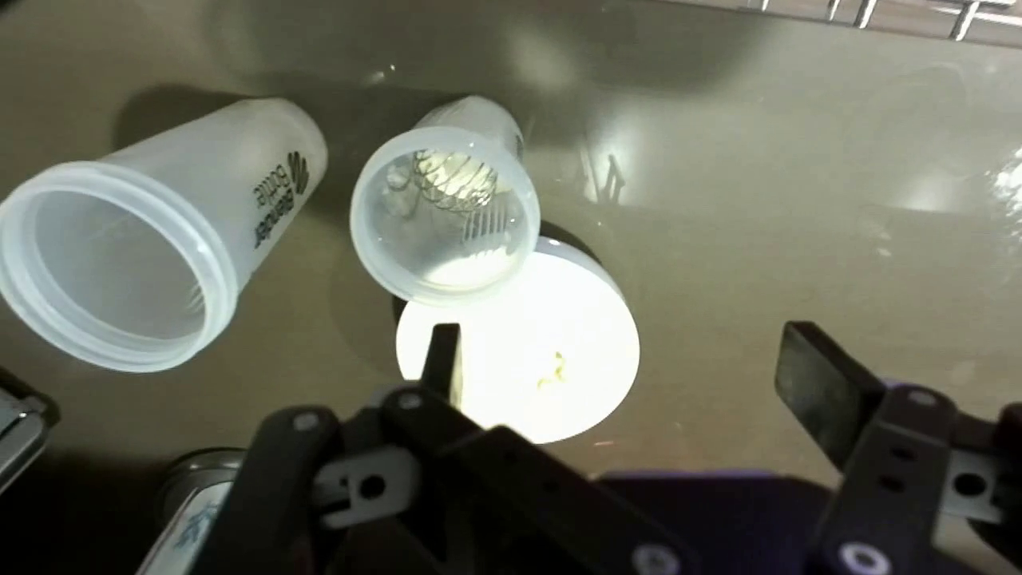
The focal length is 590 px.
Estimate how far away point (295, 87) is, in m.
0.377
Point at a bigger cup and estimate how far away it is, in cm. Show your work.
Position in the image: (118, 234)
Endpoints: (137, 144), (206, 344)
Apparent size = sqrt((206 - 137)^2 + (344 - 144)^2) = 212 px
Real size: about 9.4 cm
Depth = focal length * real size / apparent size = 590 * 9.4 / 212 = 26.2 cm
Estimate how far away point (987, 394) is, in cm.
48.4
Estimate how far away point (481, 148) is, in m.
0.265
